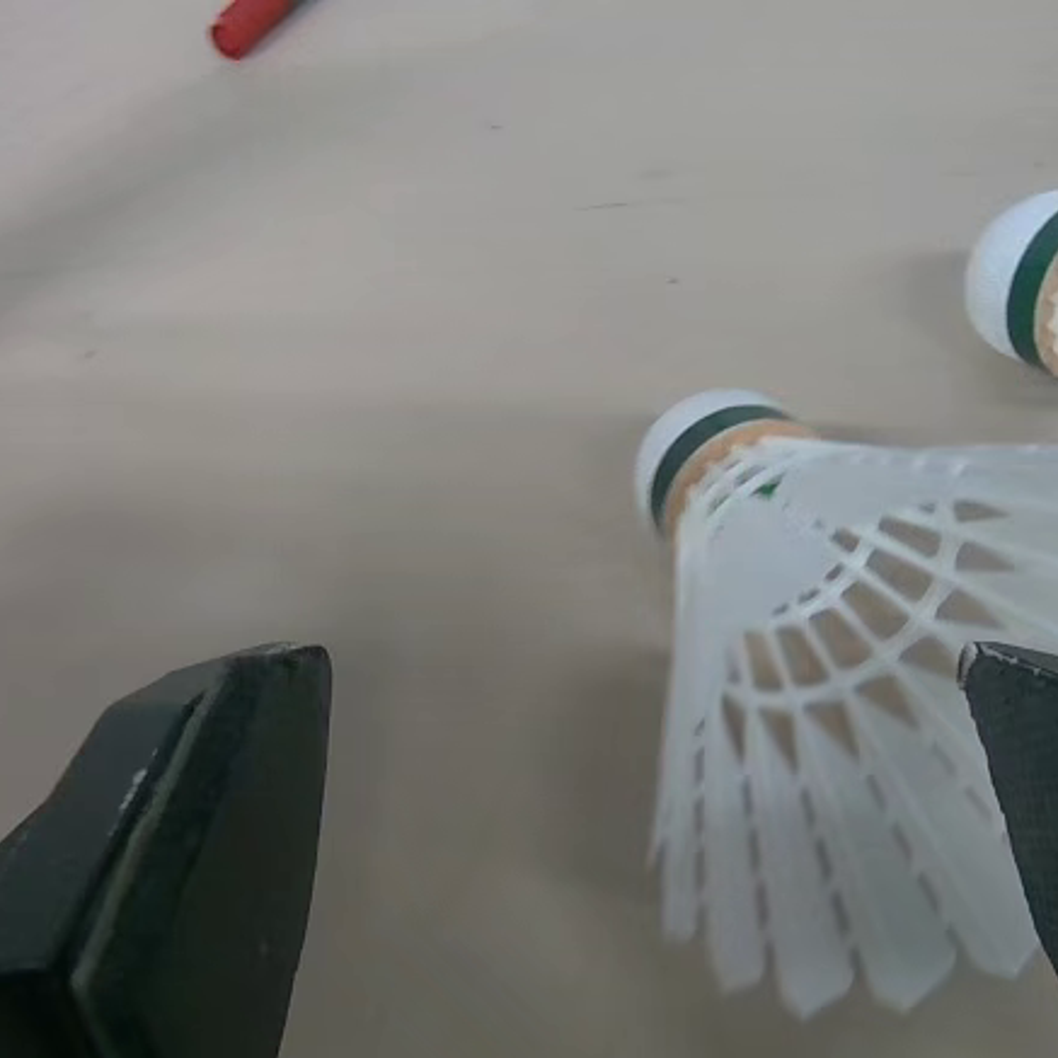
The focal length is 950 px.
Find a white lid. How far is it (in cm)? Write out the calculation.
Position in the image: (998, 253)
Edge pixels: (981, 336), (1042, 194)
Apparent size = √((1042 - 981)² + (336 - 194)²) = 155 px
Real size ≈ 2.6 cm
Distance = focal length × real size / apparent size = 950 × 2.6 / 155 = 15.9 cm
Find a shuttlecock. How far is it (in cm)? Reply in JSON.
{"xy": [826, 834], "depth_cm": 11.4}
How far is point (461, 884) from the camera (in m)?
0.117
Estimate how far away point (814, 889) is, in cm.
10.9
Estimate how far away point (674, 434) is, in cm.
15.0
